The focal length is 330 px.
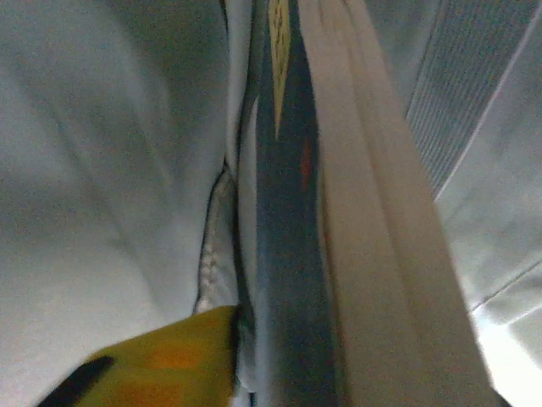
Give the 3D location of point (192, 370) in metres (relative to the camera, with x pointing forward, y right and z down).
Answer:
(0.061, -0.014, 0.031)

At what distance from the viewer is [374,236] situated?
1.80 inches

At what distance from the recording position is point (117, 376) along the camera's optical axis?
0.192ft

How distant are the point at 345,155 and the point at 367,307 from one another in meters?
0.022

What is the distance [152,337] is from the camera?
0.072 metres

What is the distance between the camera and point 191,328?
0.076 m

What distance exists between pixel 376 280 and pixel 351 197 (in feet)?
0.040

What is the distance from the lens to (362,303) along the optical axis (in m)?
0.042

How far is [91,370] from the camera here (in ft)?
0.195

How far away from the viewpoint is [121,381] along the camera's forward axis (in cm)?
5.8

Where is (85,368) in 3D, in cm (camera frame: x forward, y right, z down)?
(6.1, -3.4, 3.0)

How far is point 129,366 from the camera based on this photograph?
0.061 metres

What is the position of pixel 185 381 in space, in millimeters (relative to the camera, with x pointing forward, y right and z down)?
(58, -15, 31)

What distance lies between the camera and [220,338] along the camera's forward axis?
7.2cm
